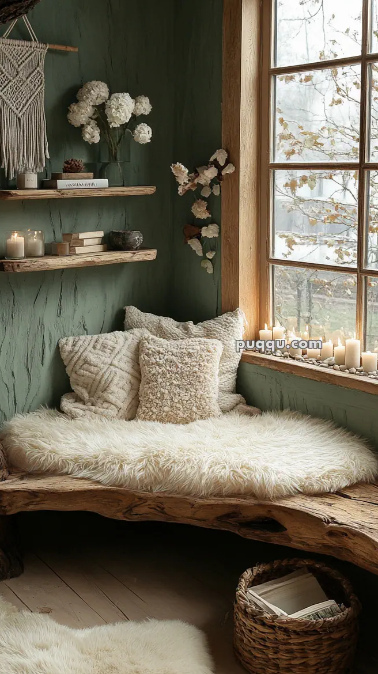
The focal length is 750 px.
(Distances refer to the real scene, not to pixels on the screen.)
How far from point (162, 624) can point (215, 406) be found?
934 mm

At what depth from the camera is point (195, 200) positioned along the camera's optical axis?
3524 mm

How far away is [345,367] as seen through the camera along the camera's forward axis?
296 centimetres

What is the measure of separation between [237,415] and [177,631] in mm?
952

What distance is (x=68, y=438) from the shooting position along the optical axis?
291cm

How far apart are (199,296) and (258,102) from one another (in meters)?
0.92

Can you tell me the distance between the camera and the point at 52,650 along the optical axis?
2.40 meters

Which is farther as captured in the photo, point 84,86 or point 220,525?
point 84,86

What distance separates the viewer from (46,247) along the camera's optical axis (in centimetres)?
323

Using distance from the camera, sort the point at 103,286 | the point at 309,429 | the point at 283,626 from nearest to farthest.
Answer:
the point at 283,626 → the point at 309,429 → the point at 103,286

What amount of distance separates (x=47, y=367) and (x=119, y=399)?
36 cm

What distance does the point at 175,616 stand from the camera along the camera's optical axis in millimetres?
2713

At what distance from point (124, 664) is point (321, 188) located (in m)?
1.93

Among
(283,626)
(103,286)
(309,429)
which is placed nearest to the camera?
(283,626)

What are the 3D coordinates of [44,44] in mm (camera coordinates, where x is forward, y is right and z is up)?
(3042, -589, 1192)

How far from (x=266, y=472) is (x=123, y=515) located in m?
0.56

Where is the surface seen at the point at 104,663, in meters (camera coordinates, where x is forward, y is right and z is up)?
(2.36, -0.27, -1.03)

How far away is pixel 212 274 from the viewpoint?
3.49m

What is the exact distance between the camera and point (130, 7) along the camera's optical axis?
11.0 ft

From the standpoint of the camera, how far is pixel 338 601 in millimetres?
2610

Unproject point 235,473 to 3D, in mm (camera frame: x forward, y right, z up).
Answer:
(2593, 162, -472)

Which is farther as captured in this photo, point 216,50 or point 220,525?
point 216,50
